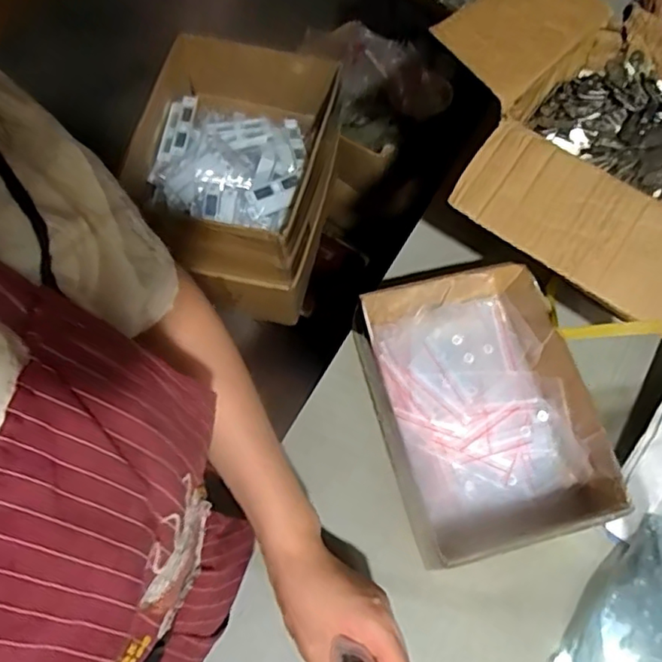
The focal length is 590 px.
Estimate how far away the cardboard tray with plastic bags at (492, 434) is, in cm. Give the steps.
Edge pixels: (448, 273), (531, 544)
Physical size ≈ 26.8 cm
Size in pixels = √((531 - 448)² + (544 - 273)²) = 283 px
Distance from the camera = focal length · physical size / size in pixels = 590 · 26.8 / 283 = 55.9 cm
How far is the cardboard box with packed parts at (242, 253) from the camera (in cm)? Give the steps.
Edge pixels: (268, 49), (212, 301)
Physical size ≈ 36.1 cm
Size in pixels = √((268 - 212)² + (301 - 49)²) = 258 px
Distance from the camera = focal length · physical size / size in pixels = 590 · 36.1 / 258 = 82.6 cm
